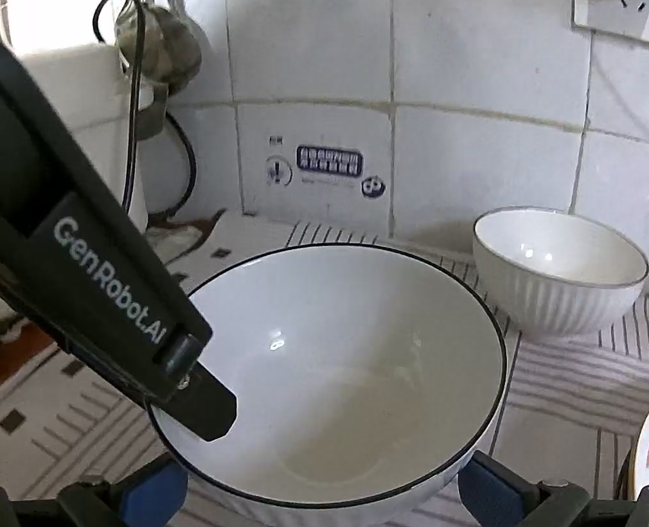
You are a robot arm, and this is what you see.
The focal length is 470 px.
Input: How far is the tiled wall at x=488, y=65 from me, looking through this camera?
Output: About 31.9 cm.
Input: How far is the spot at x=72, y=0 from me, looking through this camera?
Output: About 43.0 cm.
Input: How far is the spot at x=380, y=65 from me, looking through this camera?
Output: About 35.5 cm.
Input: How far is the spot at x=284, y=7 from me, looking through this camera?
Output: About 36.2 cm.
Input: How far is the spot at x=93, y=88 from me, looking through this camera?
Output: About 31.0 cm.
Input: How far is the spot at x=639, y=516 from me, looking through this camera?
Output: About 6.3 cm.
